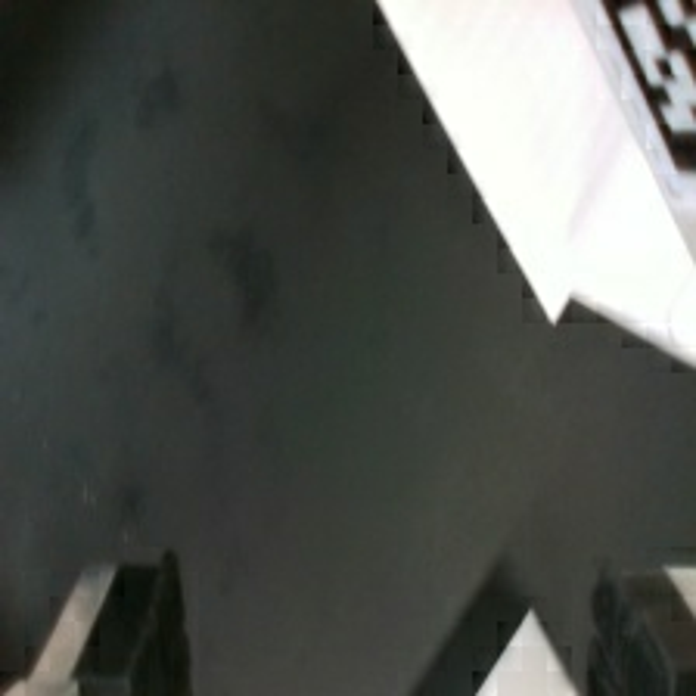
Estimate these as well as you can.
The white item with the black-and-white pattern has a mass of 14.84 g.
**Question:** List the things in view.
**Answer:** Dark surface, white patterned item, pale pointed shape, gripper fingers

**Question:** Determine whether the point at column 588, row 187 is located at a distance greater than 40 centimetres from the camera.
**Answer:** no

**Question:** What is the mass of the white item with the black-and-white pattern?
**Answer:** The white patterned item has a mass of 14.84 g.

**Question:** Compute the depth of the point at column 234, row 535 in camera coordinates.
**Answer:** The camera is 17.4 centimetres from the point at column 234, row 535.

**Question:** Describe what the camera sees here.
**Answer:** A dark grey, slightly smudged surface fills most of the view. A white, paper-like item with a black-and-white pattern enters at the top right, and another pale pointed shape shows at the bottom. Dark gripper fingers are partly visible in the lower corners.

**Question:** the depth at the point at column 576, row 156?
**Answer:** Maybe 17.0 centimetres.

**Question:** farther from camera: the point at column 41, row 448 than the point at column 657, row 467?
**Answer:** no

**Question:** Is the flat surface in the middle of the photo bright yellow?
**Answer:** No, it's dark grey.

